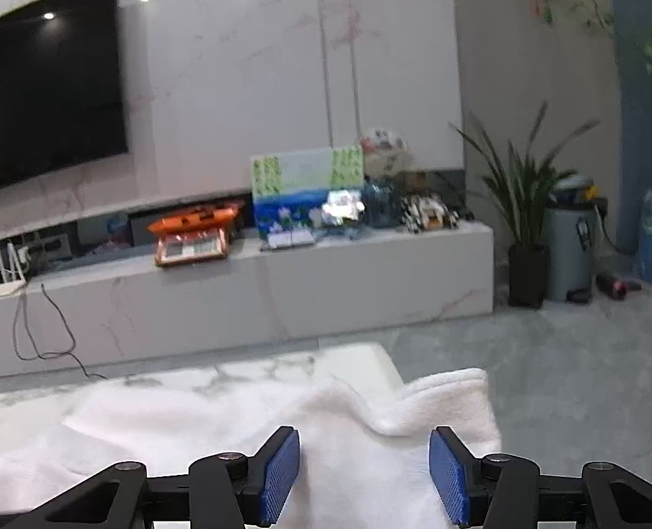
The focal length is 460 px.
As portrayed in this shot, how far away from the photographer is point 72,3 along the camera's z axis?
1300 mm

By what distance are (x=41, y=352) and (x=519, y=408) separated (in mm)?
1542

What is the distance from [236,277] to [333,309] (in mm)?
322

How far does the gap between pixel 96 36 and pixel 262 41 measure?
59.3 cm

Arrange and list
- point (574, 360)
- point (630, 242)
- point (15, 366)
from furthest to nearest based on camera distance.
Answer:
point (630, 242) → point (15, 366) → point (574, 360)

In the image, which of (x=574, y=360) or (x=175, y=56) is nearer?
(x=574, y=360)

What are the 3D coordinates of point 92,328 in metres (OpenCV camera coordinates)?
(-0.794, 0.192, 1.427)

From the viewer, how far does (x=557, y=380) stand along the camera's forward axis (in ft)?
3.51

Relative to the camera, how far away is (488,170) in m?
1.61

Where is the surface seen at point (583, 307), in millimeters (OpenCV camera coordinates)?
(925, 134, 1496)

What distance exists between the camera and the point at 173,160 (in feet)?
5.17

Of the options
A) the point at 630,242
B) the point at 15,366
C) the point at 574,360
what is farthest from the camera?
the point at 630,242

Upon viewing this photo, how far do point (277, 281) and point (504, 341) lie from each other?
71.9 centimetres

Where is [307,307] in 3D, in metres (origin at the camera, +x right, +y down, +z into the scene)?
(-0.060, 0.135, 1.469)

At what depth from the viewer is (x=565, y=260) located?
1.52 metres

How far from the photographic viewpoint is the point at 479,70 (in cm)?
156.7

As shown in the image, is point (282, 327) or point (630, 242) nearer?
point (282, 327)

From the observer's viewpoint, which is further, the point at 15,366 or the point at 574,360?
the point at 15,366

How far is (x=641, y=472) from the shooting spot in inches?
27.01

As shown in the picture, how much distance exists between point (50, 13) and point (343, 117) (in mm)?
1186

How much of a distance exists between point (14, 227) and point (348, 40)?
4.758 ft

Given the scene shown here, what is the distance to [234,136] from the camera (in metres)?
1.57

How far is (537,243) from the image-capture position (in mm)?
1541
